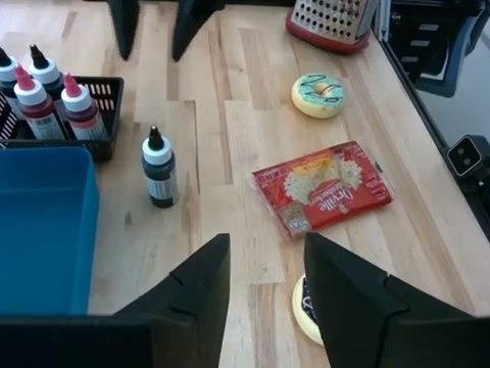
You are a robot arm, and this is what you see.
How distant is the donut at <316, 90> from the gripper fingertips (cm)? Tell me briefly.
Roughly 43.9 cm.
How distant is the small dark bottle at <158, 157> from the gripper fingertips (cm)? Tell me briefly.
Roughly 23.5 cm.
